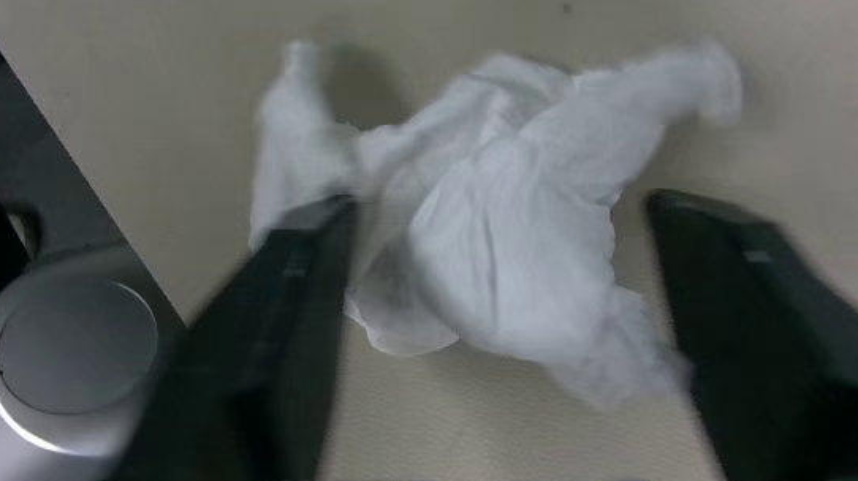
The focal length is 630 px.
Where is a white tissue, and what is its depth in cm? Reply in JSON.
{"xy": [485, 244], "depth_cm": 8.8}
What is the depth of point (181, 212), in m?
0.119
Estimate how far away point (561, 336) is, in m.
0.082
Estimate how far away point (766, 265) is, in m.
0.074
